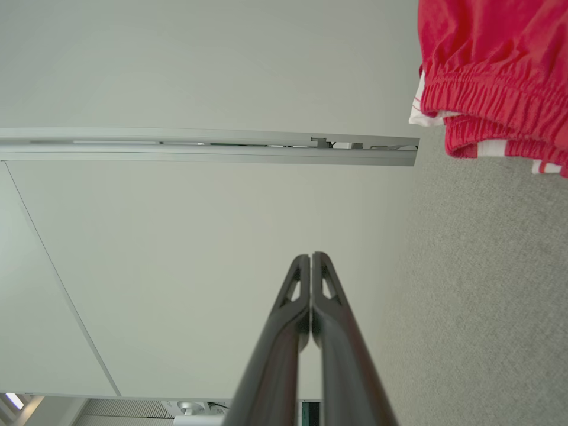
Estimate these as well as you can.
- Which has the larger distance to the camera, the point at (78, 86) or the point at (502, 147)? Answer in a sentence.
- That's the point at (78, 86).
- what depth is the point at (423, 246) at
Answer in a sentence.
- It's roughly 30.5 cm from the lens.
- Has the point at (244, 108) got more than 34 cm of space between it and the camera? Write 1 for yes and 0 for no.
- 1
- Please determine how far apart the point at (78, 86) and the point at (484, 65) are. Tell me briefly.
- Close to 78.7 cm.
